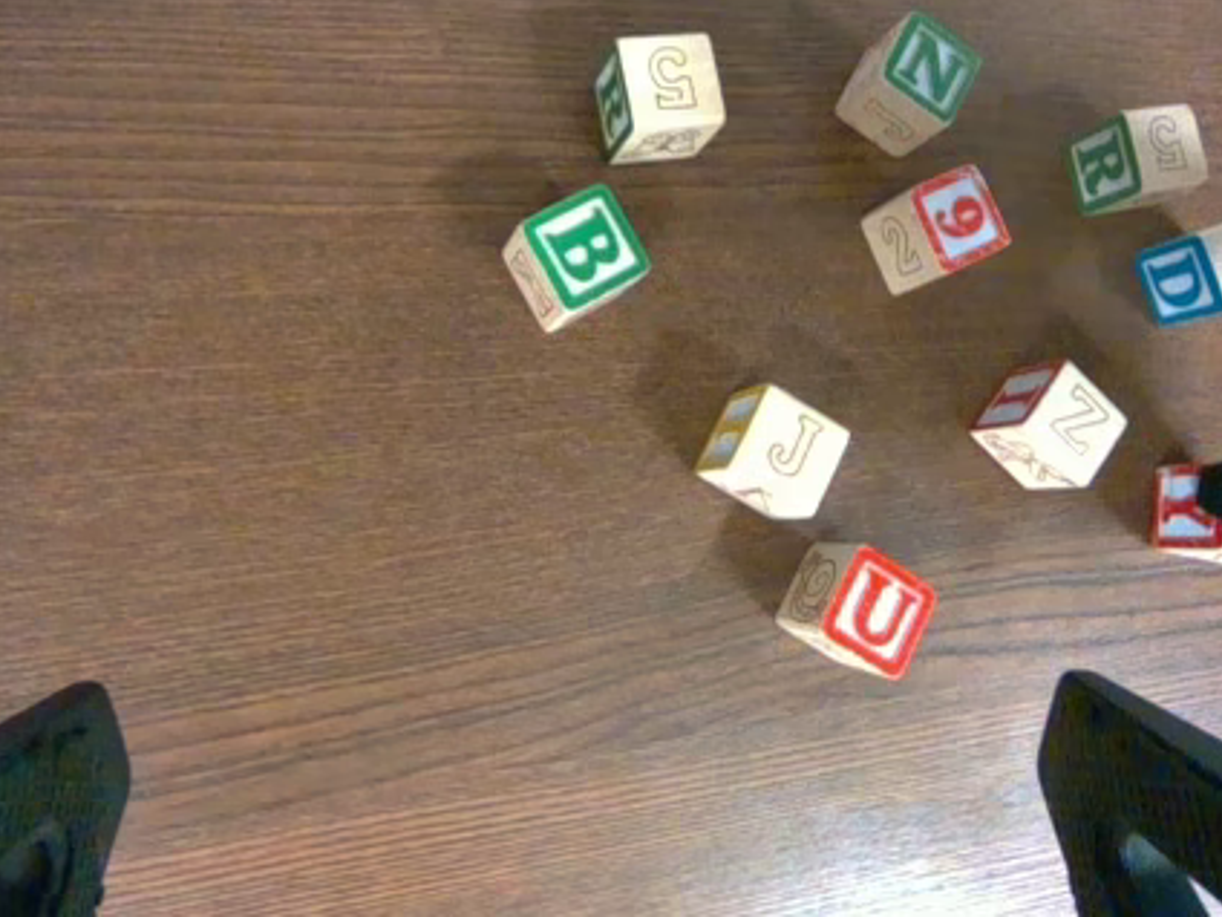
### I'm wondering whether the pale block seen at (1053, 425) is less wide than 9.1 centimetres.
Yes

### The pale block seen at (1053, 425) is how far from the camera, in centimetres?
About 30.4 centimetres

